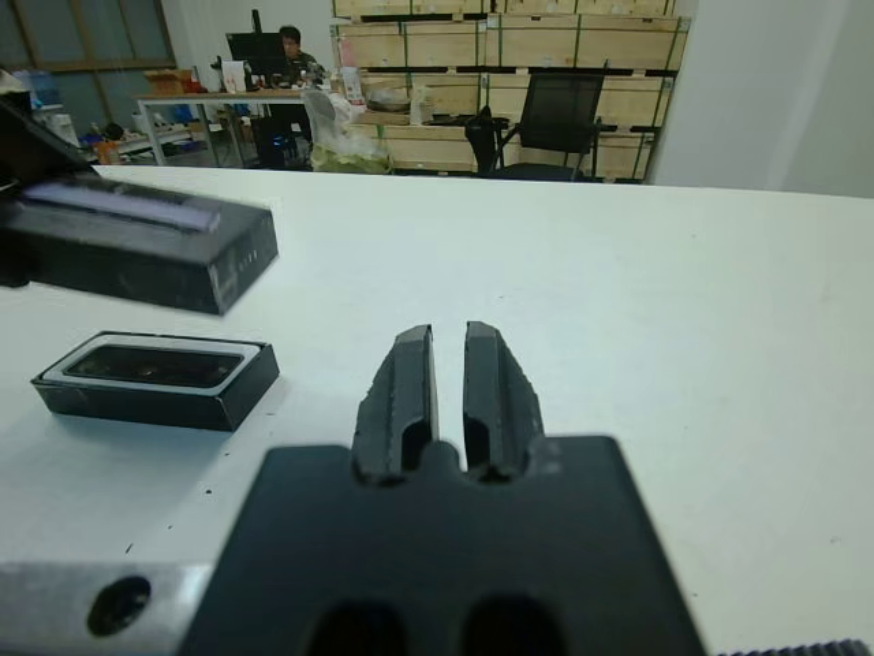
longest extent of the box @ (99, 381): 11.0 cm.
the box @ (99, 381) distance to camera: 19.7 cm.
